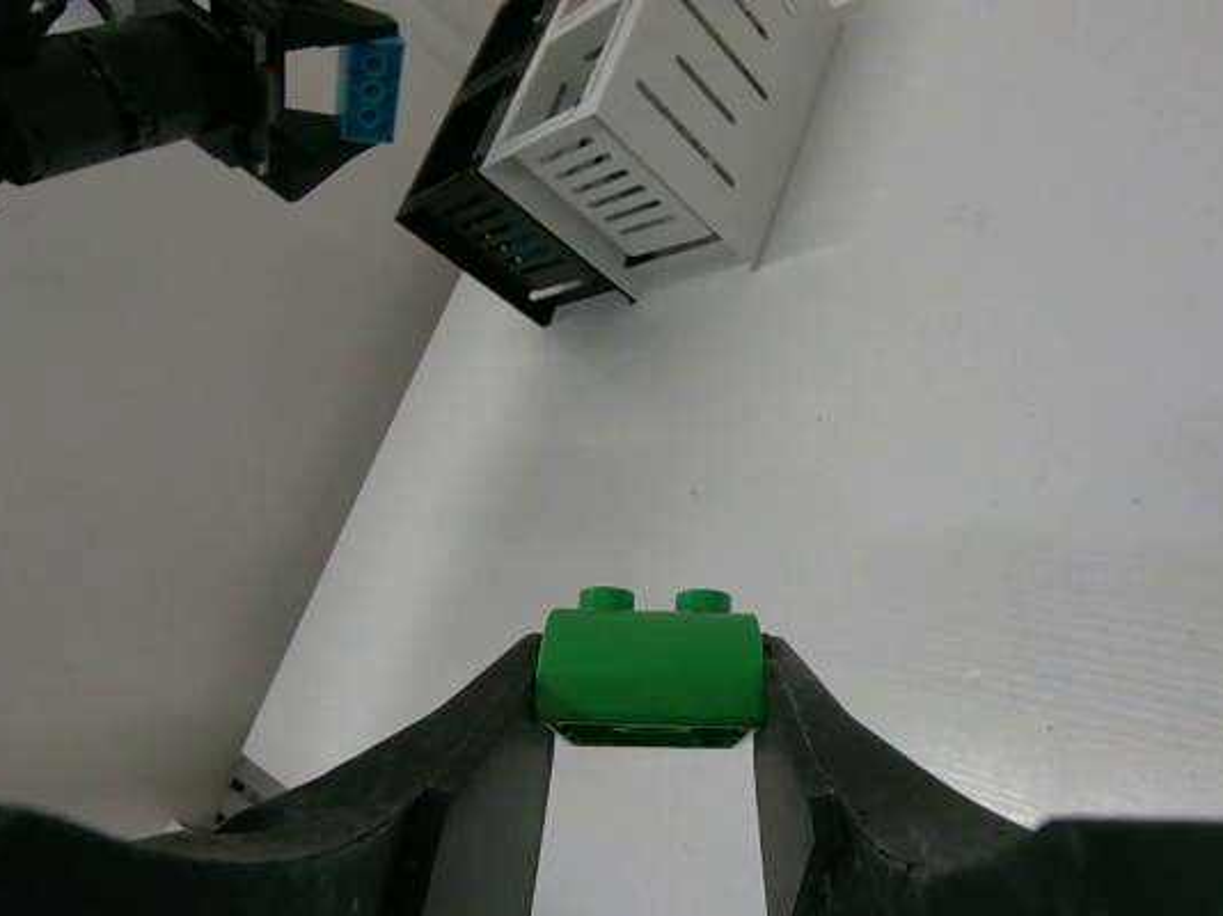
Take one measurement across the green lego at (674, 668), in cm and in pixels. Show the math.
Real size ~ 3.2 cm
Edge pixels: (537, 665), (764, 670)
Size in the image = sqrt((764 - 537)**2 + (670 - 665)**2) = 227 px
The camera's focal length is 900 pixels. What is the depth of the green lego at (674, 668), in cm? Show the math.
Distance = focal length * real size / size in the image = 900 * 3.2 / 227 = 12.7 cm
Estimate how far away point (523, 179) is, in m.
0.512
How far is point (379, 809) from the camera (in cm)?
7.7
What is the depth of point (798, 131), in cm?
53.0
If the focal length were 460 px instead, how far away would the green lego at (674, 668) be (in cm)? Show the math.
Distance = focal length * real size / size in the image = 460 * 3.2 / 227 = 6.5 cm
